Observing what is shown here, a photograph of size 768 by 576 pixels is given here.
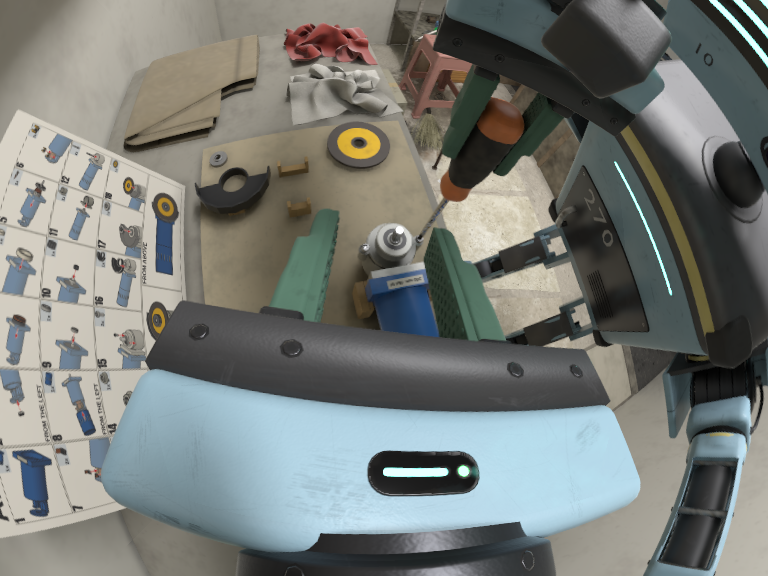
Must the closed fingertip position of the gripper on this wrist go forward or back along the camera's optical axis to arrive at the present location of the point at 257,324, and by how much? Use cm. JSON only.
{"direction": "back", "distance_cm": 8.9}

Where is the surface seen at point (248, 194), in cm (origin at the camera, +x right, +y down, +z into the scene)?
(-18.8, -13.0, 38.7)

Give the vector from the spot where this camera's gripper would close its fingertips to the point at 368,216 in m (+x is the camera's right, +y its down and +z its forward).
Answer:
(-0.022, -0.075, 0.277)

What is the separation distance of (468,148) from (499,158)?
22 millimetres

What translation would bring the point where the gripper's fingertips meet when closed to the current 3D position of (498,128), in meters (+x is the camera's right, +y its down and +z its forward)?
(0.068, -0.068, 0.006)

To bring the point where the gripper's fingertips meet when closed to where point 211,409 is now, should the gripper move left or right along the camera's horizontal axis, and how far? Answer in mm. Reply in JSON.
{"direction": "left", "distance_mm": 29}

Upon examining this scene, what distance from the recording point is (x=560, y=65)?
9.9 centimetres

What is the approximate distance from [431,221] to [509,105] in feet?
0.51

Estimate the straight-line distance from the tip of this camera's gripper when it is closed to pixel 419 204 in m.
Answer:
0.32

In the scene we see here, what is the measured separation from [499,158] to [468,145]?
23mm

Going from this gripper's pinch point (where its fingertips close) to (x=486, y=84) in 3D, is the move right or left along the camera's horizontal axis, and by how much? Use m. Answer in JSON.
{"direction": "right", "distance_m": 0.055}

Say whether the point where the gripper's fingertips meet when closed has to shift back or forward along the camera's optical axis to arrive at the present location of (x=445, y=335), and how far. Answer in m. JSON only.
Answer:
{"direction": "back", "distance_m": 0.041}

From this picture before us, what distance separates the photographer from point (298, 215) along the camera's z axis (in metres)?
0.41

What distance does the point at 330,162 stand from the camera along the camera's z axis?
44.2 cm

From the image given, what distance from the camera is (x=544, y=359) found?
0.232 ft

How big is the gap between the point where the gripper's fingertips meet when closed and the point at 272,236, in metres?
0.29

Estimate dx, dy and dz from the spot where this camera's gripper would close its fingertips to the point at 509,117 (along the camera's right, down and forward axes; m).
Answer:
(0.075, -0.076, 0.004)

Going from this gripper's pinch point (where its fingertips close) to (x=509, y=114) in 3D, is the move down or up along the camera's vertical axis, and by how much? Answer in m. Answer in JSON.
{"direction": "up", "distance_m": 0.078}

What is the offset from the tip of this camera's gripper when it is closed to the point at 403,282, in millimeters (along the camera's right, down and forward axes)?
(21, 20, 173)

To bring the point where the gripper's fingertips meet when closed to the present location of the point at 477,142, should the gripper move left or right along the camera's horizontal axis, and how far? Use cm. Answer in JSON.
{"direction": "right", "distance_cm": 5.9}
